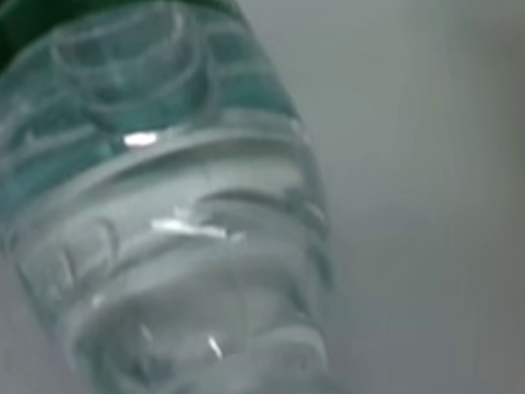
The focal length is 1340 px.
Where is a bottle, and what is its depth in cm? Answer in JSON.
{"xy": [147, 174], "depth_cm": 22.5}
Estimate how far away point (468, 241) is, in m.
0.283
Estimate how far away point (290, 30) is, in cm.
33.0
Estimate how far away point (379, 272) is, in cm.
27.6
